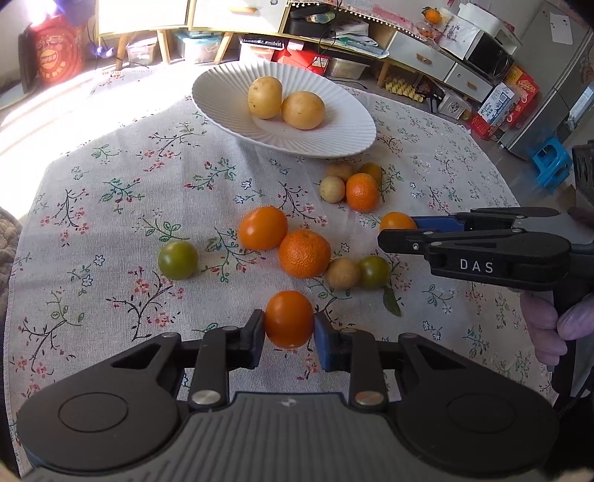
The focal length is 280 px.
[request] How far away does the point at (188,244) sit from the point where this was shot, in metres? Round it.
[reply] About 0.17 m
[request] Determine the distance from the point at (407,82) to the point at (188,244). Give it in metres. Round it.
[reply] About 1.66 m
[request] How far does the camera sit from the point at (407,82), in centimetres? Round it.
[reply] About 127 cm
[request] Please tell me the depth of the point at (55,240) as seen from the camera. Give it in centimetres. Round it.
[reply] About 15 cm
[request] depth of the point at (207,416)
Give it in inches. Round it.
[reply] About 2 in
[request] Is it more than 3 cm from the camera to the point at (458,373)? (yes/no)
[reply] Yes
